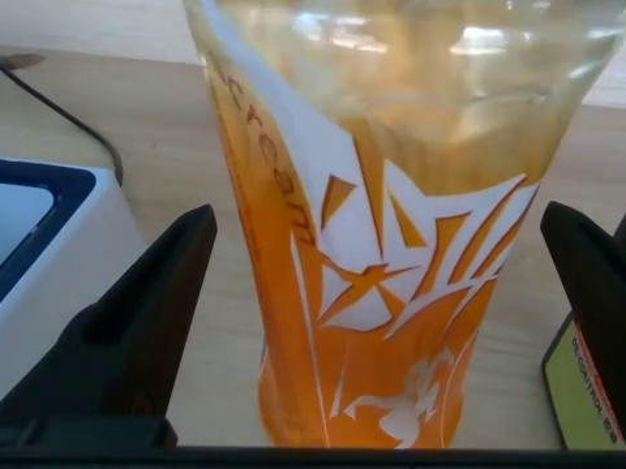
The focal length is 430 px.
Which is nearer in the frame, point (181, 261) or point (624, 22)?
point (181, 261)

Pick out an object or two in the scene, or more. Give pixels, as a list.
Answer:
- bottle (378,261)

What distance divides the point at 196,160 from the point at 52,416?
261mm

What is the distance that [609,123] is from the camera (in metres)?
0.335

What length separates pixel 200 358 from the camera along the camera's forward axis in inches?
7.41

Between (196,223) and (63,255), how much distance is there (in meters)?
0.071

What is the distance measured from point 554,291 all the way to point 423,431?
0.140 meters

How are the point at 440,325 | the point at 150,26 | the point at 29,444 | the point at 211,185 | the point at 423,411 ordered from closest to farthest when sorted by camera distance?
the point at 29,444 → the point at 440,325 → the point at 423,411 → the point at 211,185 → the point at 150,26

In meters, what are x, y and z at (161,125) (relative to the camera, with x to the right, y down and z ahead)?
(-0.119, -0.086, 0.349)

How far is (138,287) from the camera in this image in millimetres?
90

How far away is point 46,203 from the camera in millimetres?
166

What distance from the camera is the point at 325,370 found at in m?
0.092

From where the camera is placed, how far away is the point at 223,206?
0.891 feet

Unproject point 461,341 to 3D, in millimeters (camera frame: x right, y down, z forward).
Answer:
(34, 25, 95)

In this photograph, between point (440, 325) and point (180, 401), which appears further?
point (180, 401)

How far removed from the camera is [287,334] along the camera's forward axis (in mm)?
91

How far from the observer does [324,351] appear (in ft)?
0.288

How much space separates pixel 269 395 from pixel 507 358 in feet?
0.381
